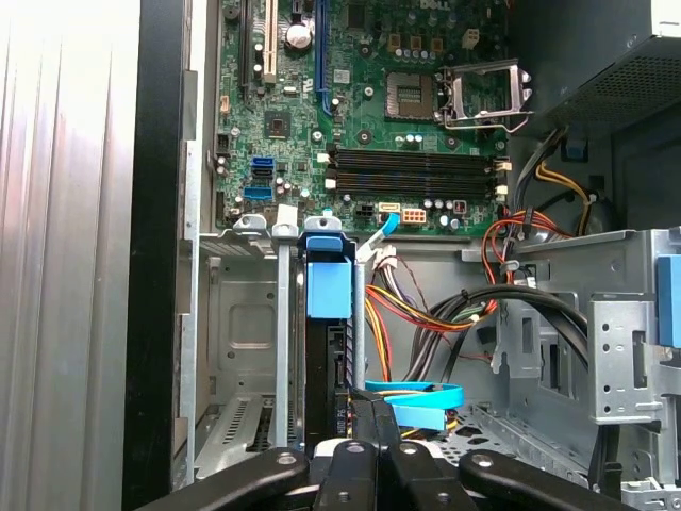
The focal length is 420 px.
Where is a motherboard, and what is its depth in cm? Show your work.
Location: (355, 119)
Endpoints: (219, 108), (507, 119)
Size in the image = sqrt((507 - 219)^2 + (119 - 108)^2) = 288 px
True size: about 23.5 cm
Distance from the camera = focal length * true size / size in the image = 420 * 23.5 / 288 = 34.3 cm
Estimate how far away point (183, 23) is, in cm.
18.0
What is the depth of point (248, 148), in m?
0.336
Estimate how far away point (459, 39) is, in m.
0.361
